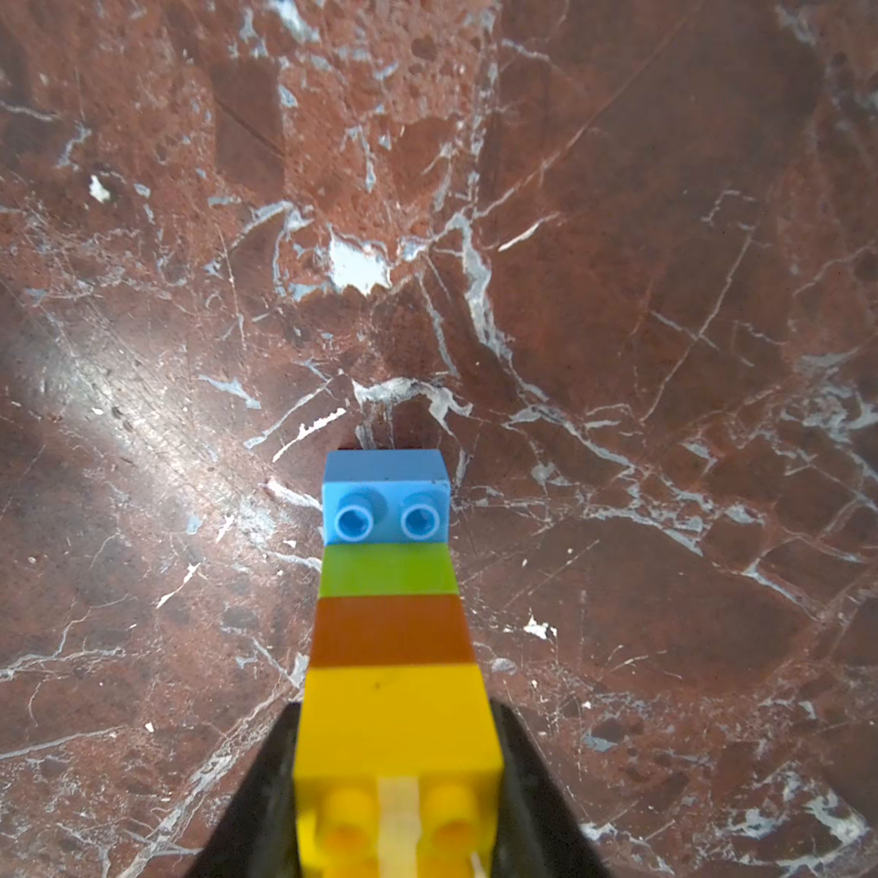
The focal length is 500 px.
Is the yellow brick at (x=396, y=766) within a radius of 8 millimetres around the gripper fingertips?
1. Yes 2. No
2. No
